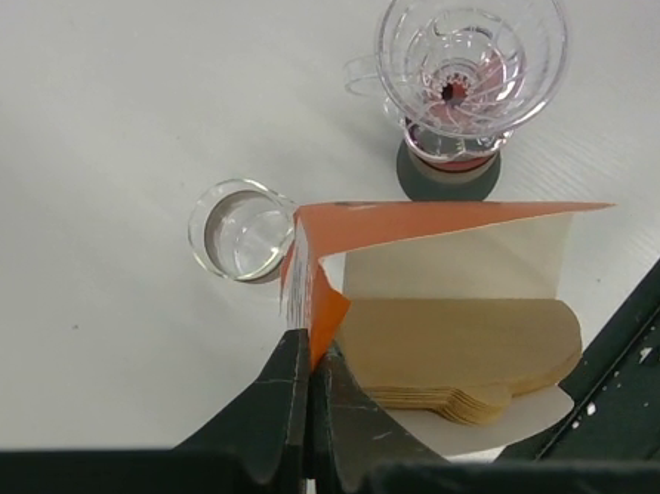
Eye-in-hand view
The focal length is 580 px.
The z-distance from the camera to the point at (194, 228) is 421 millimeters.
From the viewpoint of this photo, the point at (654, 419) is 473 millimeters away.
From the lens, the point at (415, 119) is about 330 millimeters away.
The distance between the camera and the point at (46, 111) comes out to 599 millimeters.
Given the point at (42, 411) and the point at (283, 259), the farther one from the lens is the point at (42, 411).
